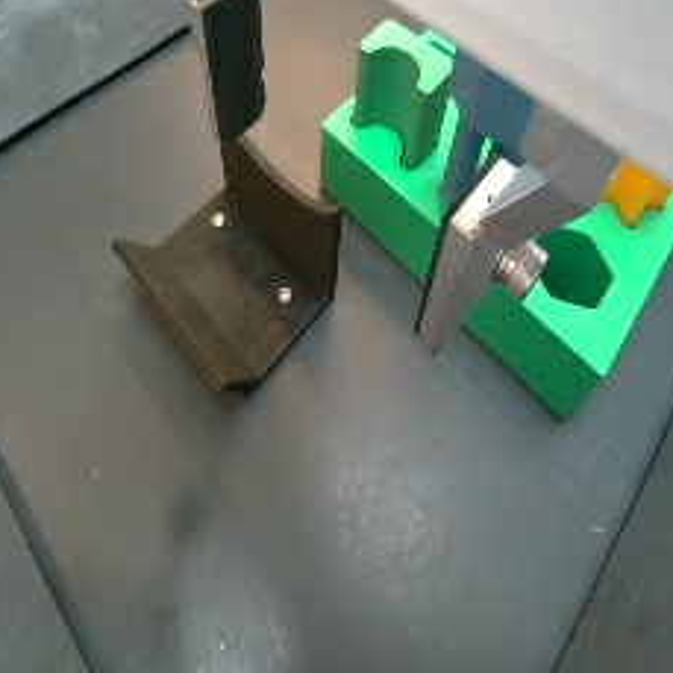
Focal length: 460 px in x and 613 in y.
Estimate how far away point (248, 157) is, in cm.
33.0
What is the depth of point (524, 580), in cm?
26.3
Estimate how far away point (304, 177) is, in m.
0.40
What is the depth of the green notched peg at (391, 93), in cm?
32.4
